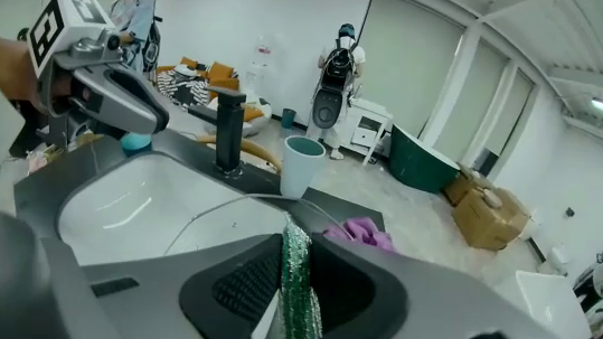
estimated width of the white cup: 2.7 inches
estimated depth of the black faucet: 12.4 inches
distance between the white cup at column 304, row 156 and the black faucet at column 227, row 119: 6.7 inches
